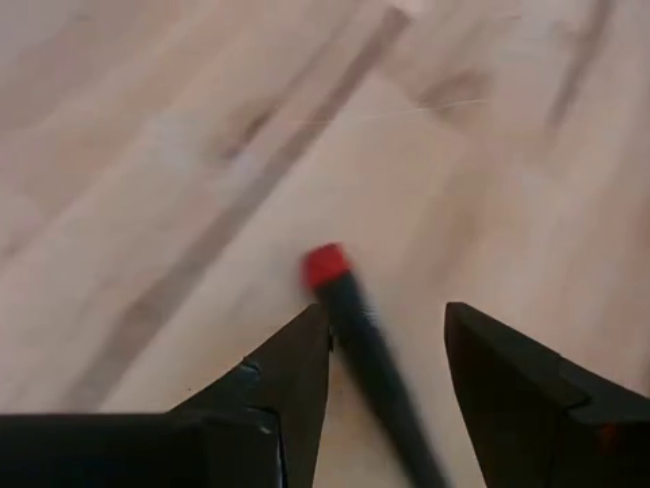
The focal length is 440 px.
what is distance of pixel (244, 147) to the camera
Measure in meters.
Approximately 0.144 m.
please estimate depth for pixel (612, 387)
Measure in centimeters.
The camera is 6.3 cm from pixel (612, 387).
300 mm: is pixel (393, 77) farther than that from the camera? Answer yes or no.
No
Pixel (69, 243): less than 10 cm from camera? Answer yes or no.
No
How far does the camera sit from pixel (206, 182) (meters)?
Approximately 0.139 m.
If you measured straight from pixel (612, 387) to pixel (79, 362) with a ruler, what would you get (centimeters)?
Somewhere around 12.4 cm.
